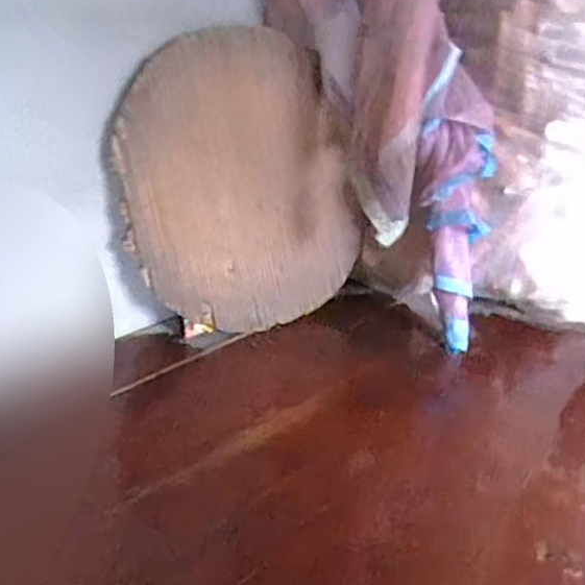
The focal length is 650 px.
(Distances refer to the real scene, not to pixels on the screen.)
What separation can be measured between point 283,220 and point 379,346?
23.5cm

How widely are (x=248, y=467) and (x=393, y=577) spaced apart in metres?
0.178

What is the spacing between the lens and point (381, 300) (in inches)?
44.75

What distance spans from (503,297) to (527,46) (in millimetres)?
468

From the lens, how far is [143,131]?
799 millimetres

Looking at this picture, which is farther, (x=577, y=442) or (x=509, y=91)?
(x=509, y=91)

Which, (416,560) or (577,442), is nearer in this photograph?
(416,560)

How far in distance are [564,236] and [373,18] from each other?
0.451 metres

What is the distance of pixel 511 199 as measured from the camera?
37.06 inches

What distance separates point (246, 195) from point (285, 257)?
115mm

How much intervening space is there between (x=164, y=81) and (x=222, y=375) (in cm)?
37.9

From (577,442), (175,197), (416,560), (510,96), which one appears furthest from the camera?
(510,96)

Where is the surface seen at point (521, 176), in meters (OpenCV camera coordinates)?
(0.338, -0.171, 0.945)

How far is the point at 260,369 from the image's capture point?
86.8 cm

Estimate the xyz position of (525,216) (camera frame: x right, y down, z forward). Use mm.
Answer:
(347, -114, 957)

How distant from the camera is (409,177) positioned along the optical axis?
34.86 inches

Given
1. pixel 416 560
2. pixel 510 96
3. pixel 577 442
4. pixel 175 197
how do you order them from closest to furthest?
pixel 416 560 < pixel 577 442 < pixel 175 197 < pixel 510 96

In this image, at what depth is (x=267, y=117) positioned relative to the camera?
0.919 meters

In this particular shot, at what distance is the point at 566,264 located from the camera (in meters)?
1.023

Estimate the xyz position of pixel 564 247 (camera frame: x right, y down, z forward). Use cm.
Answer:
(43.1, -7.1, 101.8)

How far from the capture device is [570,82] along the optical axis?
1.086 metres

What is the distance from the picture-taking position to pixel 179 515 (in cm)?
57.5

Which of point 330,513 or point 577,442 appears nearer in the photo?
point 330,513
